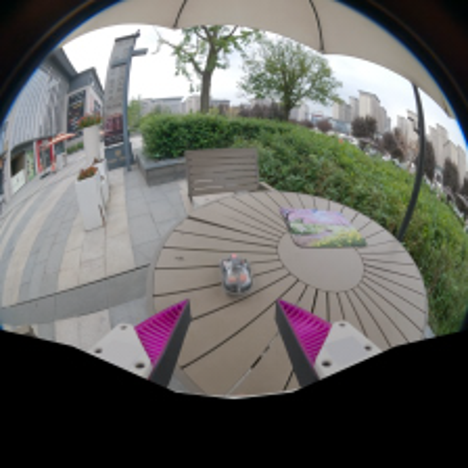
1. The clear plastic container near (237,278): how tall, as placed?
Roughly 2.5cm
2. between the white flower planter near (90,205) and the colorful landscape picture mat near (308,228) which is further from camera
The white flower planter
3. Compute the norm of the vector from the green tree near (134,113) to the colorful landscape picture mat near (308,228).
Roughly 562.9cm
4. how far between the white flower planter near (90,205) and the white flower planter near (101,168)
Roughly 115.2cm
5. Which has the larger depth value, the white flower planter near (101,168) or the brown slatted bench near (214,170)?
The white flower planter
